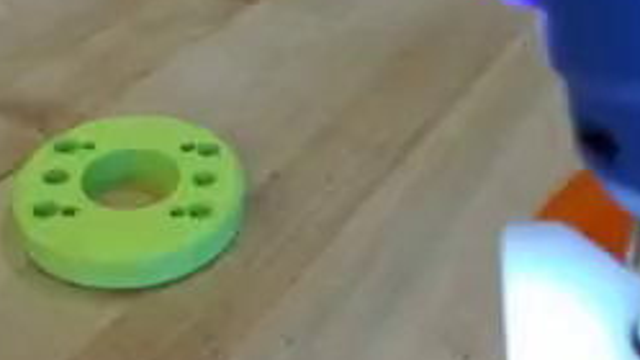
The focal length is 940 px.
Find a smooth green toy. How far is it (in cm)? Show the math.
Location: (114, 248)
Edges: (11, 201), (242, 201)
Apparent span = 242 - 11 = 231 px
Real span: about 8.8 cm
Depth = focal length * real span / apparent span = 940 * 8.8 / 231 = 35.8 cm
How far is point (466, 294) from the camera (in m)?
0.380
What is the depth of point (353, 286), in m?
0.376
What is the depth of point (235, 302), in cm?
36.2
